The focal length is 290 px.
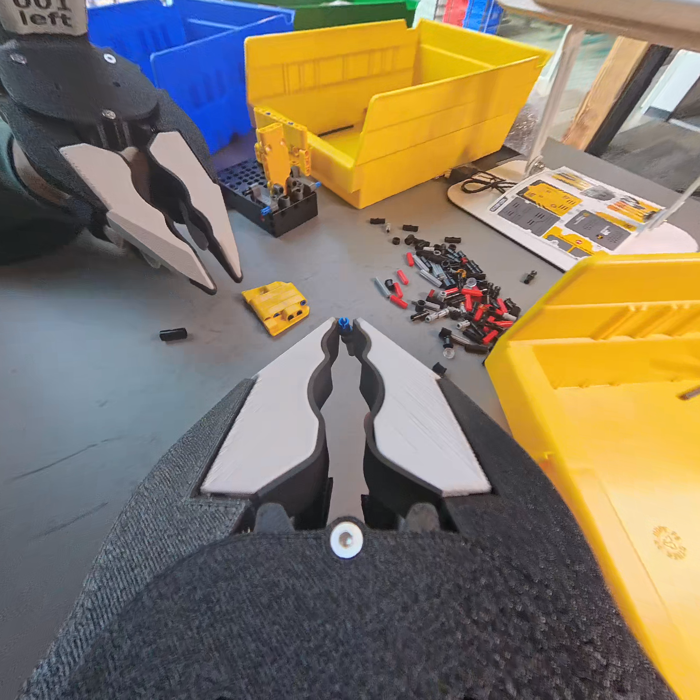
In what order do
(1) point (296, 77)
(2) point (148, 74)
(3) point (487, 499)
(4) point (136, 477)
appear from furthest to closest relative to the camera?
(2) point (148, 74) > (1) point (296, 77) > (4) point (136, 477) > (3) point (487, 499)

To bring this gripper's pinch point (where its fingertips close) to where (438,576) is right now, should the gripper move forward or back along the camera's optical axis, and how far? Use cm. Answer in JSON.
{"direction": "back", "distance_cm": 10.6}

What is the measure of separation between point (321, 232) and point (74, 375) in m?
0.231

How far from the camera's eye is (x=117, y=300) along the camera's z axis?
0.781 ft

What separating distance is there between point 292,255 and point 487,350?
0.190 m

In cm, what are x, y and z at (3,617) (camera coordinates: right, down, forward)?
(-15.4, 11.9, 13.1)

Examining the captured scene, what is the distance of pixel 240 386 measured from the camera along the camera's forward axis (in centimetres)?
9.2

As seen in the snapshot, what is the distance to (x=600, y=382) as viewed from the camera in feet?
0.667

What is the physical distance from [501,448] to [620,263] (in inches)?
4.48

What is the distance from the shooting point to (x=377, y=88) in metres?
0.439

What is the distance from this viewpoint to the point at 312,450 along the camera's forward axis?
72 millimetres

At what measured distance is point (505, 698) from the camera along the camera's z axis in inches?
1.44

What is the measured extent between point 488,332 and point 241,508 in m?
0.220

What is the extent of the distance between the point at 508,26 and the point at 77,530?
20.391ft

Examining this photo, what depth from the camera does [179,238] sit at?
17.6cm

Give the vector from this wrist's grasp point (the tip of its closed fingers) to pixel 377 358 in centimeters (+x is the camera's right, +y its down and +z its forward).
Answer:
(1.0, 1.7, -4.7)

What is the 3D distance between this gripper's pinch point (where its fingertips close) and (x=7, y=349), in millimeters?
250

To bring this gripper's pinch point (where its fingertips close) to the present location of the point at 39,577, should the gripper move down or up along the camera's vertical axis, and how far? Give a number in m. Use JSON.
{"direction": "down", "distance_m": 0.122}

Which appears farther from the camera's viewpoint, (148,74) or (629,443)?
(148,74)

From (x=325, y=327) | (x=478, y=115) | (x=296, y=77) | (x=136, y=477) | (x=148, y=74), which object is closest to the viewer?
(x=325, y=327)

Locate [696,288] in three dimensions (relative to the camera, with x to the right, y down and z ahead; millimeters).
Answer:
(167, -30, 142)

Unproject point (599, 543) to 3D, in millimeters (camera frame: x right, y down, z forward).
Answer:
(95, 73, 111)

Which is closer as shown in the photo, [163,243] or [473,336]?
[163,243]

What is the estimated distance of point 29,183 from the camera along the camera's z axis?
0.656ft

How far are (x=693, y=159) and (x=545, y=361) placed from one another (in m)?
3.248

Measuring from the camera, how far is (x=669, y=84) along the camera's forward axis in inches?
92.30

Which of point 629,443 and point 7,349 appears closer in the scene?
point 629,443
